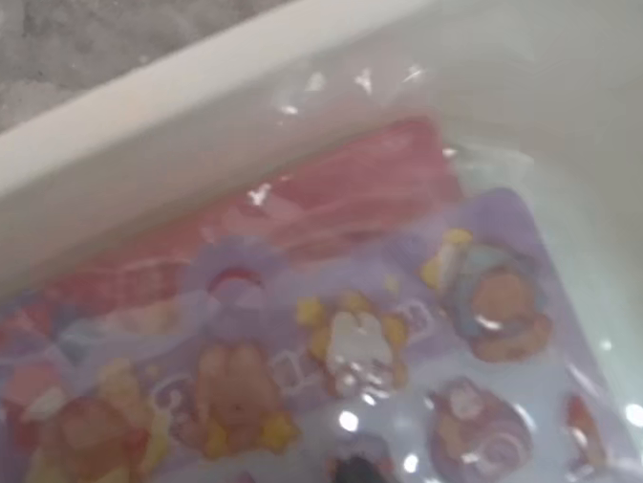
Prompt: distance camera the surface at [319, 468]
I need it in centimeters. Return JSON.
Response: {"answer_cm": 10.9}

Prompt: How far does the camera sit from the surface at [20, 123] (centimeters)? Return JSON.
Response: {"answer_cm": 11.8}

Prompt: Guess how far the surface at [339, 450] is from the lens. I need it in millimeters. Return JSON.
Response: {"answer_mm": 109}

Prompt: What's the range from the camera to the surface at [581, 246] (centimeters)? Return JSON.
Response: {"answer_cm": 13.5}

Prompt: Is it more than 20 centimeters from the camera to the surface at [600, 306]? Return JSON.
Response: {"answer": false}

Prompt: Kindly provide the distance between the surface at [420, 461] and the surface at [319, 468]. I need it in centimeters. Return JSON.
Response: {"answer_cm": 1.5}

